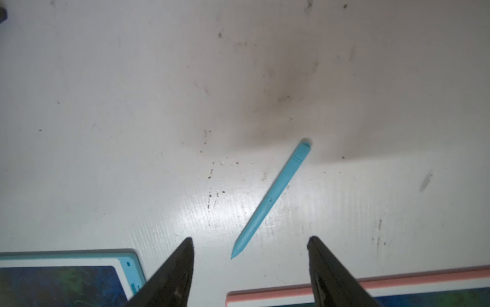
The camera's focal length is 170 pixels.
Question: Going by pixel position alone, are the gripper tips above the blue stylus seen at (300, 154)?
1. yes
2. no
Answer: 2.

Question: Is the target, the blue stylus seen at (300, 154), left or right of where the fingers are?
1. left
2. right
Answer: 2.

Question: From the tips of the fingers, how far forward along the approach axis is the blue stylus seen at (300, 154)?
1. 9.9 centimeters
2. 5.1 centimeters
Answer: 2.

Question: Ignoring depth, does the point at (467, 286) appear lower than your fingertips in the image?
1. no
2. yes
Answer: 2.

